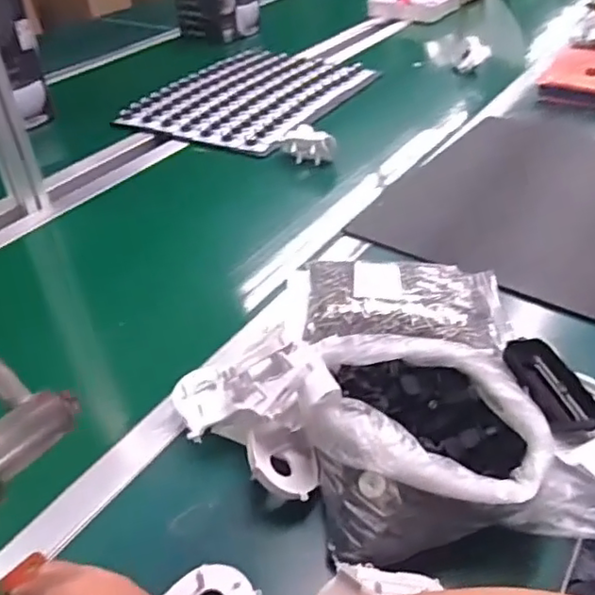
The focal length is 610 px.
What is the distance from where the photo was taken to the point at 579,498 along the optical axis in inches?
19.21

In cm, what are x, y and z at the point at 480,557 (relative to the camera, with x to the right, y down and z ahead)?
(14.0, 19.9, 45.7)

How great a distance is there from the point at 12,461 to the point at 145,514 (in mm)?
234

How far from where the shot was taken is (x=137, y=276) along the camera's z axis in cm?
109.1

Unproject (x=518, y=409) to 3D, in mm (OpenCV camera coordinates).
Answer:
(181, 93, 497)

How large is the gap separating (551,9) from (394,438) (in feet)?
7.568

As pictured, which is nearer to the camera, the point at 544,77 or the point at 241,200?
the point at 241,200

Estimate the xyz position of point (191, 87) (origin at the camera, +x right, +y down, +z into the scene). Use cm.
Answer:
(-21.5, -42.6, 126.4)

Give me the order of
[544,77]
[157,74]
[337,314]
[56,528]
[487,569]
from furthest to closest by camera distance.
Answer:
[157,74] > [544,77] > [337,314] > [56,528] > [487,569]

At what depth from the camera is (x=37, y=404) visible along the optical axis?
310mm

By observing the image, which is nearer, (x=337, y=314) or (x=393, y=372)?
(x=393, y=372)

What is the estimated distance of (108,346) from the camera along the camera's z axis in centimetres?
108.9

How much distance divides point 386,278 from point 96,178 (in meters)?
0.582

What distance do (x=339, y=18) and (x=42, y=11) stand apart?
3.833 feet

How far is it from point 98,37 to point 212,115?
1.695 metres

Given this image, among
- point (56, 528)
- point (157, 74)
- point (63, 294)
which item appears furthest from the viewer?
point (157, 74)

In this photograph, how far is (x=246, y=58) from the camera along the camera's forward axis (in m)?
1.389

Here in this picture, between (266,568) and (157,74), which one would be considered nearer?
(266,568)

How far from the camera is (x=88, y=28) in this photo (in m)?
2.500

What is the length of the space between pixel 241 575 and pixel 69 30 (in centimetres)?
253.1

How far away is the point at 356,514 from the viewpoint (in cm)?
45.4

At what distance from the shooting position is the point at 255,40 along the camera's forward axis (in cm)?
165.2

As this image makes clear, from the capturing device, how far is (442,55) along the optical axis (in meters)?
1.955
